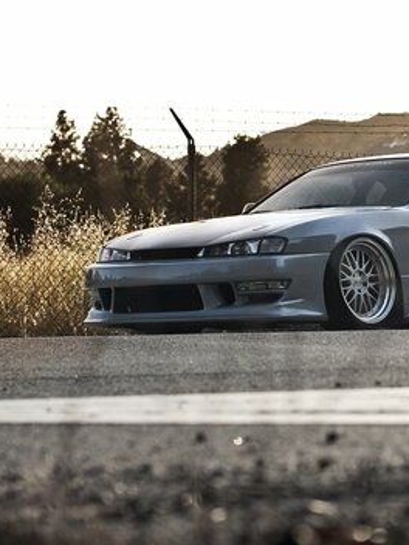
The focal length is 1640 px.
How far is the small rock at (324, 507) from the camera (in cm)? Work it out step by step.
Edge pixels: (307, 505), (338, 510)
Actual size ≈ 7.1 cm
Size in pixels = √((338 - 307)² + (510 - 505)²) = 31 px
Distance from the camera = focal length · actual size / size in pixels = 1640 · 7.1 / 31 = 375.6 cm
